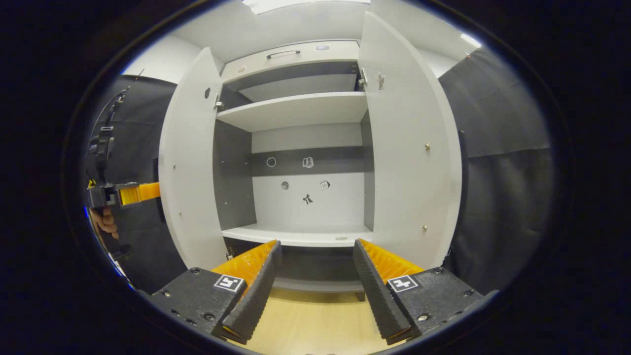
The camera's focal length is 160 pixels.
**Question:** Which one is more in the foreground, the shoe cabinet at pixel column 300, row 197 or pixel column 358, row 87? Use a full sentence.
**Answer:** The shoe cabinet at pixel column 300, row 197 and pixel column 358, row 87 differ in depth, and the closer of them is pixel column 358, row 87.

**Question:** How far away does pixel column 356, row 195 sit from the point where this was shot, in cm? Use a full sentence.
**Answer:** The range from the camera to pixel column 356, row 195 is 61.2 cm.

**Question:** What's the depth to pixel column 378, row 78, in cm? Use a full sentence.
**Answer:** The distance from the camera to pixel column 378, row 78 is 22.2 cm.

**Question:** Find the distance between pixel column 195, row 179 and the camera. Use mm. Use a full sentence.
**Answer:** Pixel column 195, row 179 lies at roughly 341 mm from the camera.

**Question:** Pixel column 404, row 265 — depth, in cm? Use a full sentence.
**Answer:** Pixel column 404, row 265 lies at roughly 8.5 cm from the camera.

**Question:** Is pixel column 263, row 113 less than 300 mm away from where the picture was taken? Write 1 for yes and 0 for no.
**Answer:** 0

